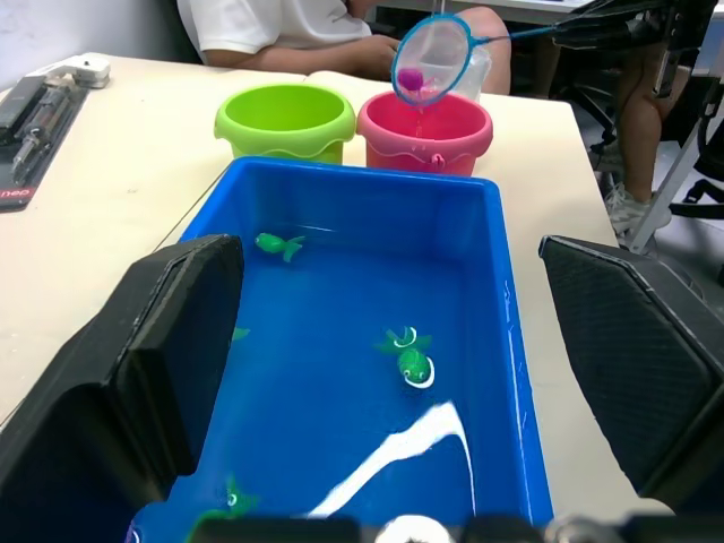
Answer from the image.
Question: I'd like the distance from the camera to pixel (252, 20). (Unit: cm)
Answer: 74.6

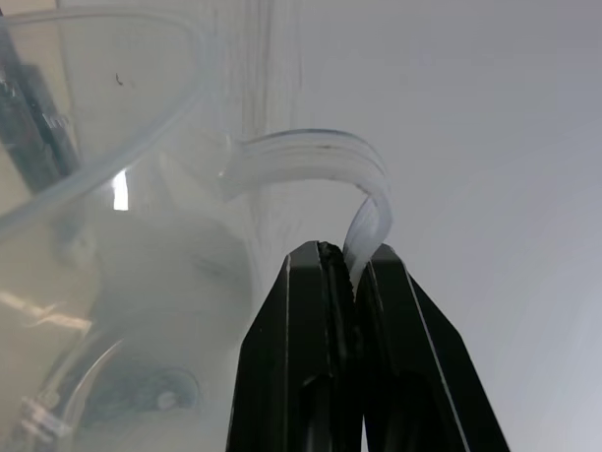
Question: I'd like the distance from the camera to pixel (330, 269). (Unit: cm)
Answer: 7.5

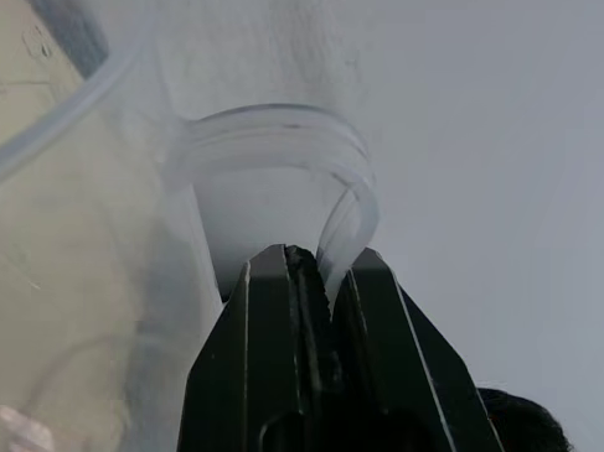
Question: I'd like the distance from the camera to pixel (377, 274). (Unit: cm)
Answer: 7.5

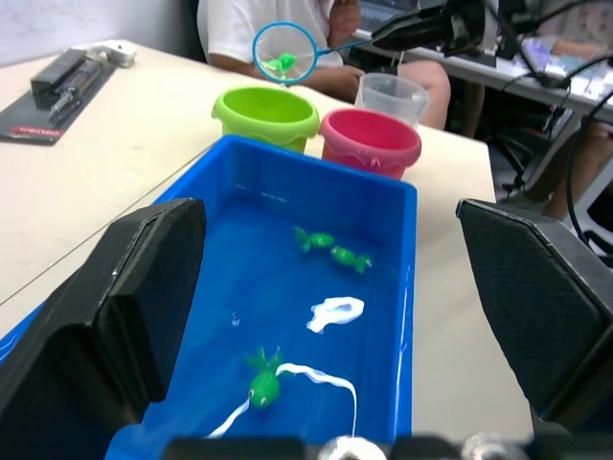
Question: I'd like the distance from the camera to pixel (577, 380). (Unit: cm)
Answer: 6.1

